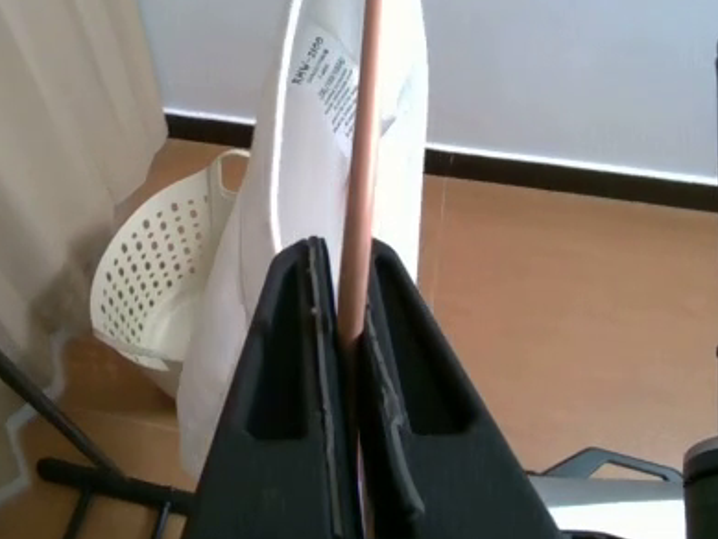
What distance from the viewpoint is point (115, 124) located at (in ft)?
4.575

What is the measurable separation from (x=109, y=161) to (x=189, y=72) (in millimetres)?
334

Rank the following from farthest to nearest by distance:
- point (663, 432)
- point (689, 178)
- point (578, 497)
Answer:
1. point (689, 178)
2. point (663, 432)
3. point (578, 497)

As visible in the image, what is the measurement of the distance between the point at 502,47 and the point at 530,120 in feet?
0.743

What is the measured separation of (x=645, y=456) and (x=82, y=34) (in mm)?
1402

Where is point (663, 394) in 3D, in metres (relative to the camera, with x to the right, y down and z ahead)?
(0.628, 0.261, 1.337)

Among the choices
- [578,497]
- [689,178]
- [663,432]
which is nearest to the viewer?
[578,497]

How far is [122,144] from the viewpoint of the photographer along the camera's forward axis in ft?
4.753

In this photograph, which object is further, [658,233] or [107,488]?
[658,233]

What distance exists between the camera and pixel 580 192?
165.2 centimetres

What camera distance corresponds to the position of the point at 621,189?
162.6 cm

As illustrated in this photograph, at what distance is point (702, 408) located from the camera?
131.9cm

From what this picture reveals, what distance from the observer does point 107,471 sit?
1.136m

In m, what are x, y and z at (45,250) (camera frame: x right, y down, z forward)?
(-0.641, -0.041, 1.172)

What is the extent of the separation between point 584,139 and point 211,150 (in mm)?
986

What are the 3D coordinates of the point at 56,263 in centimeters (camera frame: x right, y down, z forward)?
(-64.4, -1.5, 122.4)

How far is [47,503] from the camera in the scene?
1153 mm

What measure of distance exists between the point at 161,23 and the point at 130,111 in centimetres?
22.5

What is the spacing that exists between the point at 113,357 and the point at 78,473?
0.283 m

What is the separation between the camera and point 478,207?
5.422 ft

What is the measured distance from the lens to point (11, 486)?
1.154 m

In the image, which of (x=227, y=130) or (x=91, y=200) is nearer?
(x=91, y=200)

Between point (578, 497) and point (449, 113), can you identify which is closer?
point (578, 497)
